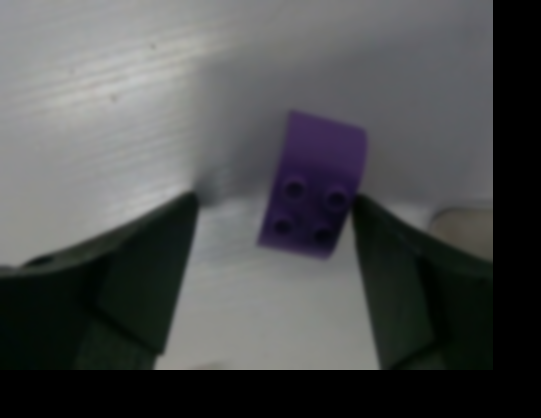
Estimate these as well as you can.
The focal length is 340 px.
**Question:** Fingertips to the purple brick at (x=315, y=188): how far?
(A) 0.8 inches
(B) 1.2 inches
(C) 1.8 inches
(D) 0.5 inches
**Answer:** B

